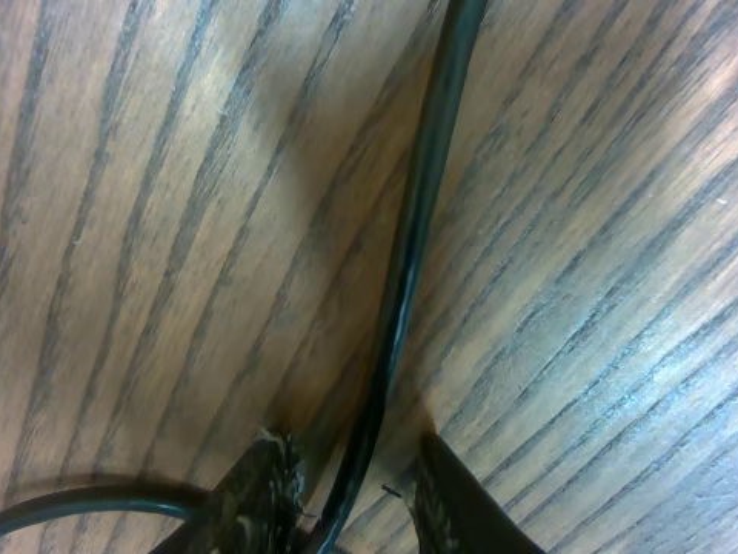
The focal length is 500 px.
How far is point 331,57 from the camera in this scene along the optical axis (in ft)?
0.24

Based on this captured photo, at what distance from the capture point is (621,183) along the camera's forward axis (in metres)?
0.08

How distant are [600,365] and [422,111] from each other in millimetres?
54

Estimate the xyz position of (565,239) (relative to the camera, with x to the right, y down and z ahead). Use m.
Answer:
(0.032, -0.006, 0.081)

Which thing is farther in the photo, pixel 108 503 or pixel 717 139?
pixel 108 503

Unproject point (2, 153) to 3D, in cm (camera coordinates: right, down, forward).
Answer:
(-6.1, -2.1, 8.2)

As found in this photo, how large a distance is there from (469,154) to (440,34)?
0.058 feet

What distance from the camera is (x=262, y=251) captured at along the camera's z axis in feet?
0.28

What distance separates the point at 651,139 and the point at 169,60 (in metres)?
0.07

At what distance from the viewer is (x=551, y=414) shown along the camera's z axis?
0.302 ft

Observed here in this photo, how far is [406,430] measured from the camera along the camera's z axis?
9.5 centimetres

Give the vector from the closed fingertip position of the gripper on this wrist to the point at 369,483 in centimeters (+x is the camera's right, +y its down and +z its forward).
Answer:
(0.2, 0.7, 0.5)

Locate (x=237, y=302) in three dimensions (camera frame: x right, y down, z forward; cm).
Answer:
(-2.3, 0.4, 8.8)

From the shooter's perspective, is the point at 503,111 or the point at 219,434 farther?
the point at 219,434

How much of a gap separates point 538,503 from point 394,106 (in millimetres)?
80

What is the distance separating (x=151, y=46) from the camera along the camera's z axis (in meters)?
0.07

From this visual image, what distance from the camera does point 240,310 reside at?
0.09 metres

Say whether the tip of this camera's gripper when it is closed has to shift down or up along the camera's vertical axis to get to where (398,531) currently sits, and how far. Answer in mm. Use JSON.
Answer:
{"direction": "down", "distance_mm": 19}

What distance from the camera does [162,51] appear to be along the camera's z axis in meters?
0.07

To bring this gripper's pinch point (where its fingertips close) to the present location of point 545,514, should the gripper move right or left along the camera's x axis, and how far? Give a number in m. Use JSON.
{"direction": "right", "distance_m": 0.037}

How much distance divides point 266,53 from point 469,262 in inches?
1.79

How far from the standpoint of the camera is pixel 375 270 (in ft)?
0.28

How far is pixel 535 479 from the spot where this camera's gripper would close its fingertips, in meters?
0.04

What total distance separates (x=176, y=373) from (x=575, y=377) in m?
0.07

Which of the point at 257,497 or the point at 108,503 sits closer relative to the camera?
the point at 257,497
